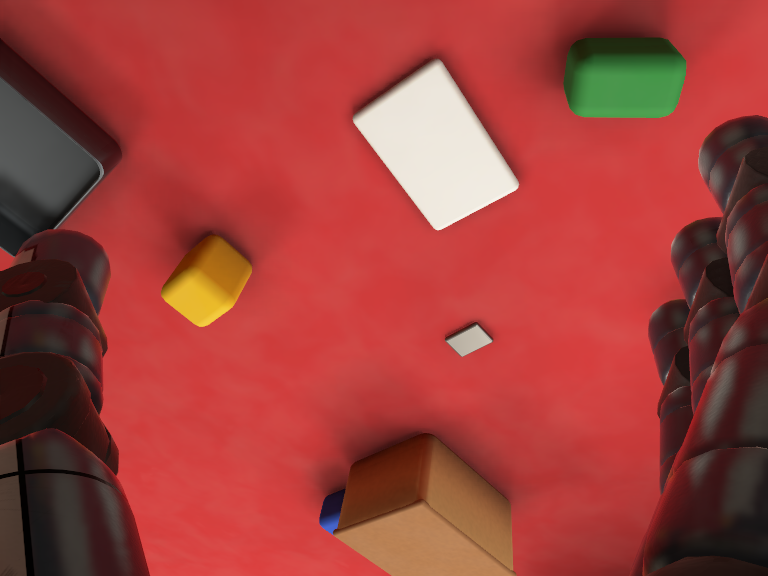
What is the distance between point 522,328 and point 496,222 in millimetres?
91

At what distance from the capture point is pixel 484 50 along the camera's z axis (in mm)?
299

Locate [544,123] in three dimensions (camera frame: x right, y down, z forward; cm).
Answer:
(8.9, -9.1, 31.8)

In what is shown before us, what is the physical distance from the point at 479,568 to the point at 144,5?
18.77 inches

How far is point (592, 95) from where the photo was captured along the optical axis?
0.873 feet

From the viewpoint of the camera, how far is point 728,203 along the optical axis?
0.102 meters

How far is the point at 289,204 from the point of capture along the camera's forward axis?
0.374 m

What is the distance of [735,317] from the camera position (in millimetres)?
99

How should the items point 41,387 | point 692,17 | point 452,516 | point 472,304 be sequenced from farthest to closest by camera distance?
1. point 452,516
2. point 472,304
3. point 692,17
4. point 41,387

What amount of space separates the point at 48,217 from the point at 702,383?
1.417 ft

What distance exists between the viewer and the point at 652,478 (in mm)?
493

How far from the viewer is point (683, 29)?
28.0 cm

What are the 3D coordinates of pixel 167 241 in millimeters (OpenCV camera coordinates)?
(-154, -33, 407)

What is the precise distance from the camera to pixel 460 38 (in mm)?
297

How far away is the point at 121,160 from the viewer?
0.371 meters

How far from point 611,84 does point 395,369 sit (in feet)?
0.875

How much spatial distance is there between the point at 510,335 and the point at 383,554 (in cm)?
22.9

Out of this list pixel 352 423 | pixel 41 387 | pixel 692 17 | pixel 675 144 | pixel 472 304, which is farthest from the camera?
pixel 352 423

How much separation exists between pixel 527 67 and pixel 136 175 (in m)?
0.253

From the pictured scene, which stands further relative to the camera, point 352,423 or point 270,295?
point 352,423

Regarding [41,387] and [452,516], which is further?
[452,516]

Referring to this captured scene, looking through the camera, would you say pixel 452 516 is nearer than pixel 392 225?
No

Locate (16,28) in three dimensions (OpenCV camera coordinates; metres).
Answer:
(-0.210, -0.148, 0.327)
